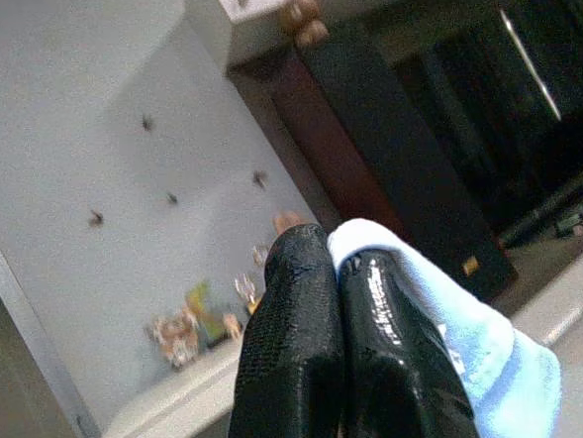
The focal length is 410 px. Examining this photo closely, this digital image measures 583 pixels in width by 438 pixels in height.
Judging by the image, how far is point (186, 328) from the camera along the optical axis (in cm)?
108.7

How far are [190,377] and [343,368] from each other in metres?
0.93

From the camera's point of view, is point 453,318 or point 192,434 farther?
point 192,434

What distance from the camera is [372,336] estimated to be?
62 mm

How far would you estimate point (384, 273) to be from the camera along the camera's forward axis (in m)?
0.07

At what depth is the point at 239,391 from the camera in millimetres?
62

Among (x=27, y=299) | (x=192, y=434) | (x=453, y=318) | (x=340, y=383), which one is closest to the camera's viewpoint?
(x=340, y=383)

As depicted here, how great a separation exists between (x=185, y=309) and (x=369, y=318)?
3.757ft

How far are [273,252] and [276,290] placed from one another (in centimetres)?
1.7

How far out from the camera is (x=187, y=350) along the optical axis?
1.05 m

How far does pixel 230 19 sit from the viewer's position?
3.642 ft

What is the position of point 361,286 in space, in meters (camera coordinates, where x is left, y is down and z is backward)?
(-0.013, 0.012, -0.072)

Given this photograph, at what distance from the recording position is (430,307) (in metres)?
0.09

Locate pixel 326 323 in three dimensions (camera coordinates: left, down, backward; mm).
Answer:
(-6, 17, -64)

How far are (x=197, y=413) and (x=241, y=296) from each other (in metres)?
0.38

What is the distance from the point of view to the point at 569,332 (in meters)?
1.00

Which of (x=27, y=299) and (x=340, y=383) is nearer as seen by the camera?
(x=340, y=383)

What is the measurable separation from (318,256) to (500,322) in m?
0.06

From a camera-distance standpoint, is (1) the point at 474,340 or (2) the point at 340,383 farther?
(1) the point at 474,340

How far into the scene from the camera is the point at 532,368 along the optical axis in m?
0.10

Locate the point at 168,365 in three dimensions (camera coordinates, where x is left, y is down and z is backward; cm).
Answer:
(33.9, 40.3, -110.8)

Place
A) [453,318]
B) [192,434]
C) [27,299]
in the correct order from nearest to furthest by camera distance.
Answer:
[453,318]
[192,434]
[27,299]
